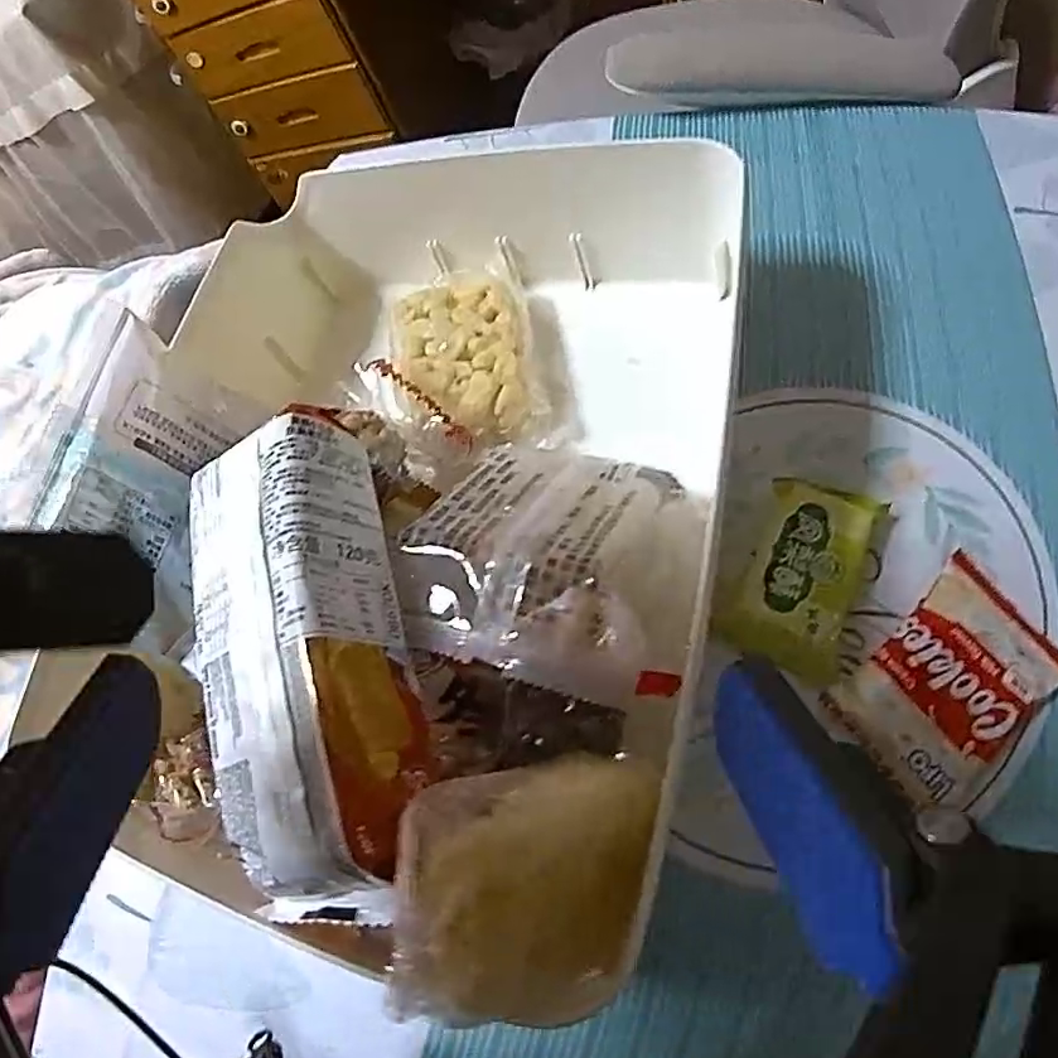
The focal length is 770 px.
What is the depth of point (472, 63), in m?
1.381
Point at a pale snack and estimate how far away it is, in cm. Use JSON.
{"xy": [458, 336], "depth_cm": 35.0}
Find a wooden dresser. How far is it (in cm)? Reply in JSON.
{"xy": [276, 10], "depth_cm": 105.2}
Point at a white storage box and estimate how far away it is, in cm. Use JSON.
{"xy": [619, 238], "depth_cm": 34.2}
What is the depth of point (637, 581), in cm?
22.5
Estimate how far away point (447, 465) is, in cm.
31.8
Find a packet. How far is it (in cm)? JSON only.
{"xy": [948, 694], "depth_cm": 21.3}
